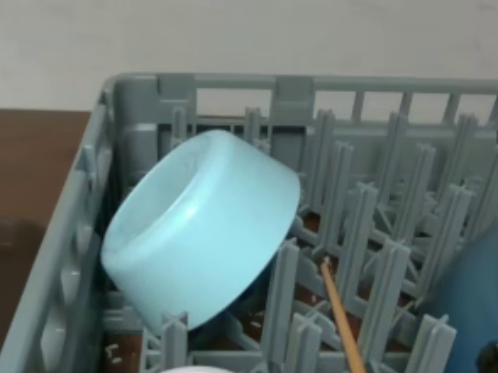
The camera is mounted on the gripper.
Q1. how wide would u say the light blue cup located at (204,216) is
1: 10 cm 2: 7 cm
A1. 1

